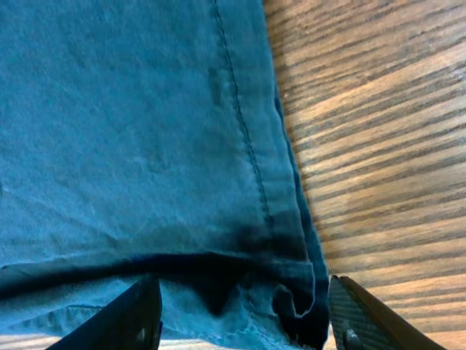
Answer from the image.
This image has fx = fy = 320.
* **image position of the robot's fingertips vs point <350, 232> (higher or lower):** Lower
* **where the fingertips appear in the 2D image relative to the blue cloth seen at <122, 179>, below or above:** Below
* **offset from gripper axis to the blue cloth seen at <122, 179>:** Left by 0.045 metres, then up by 0.024 metres
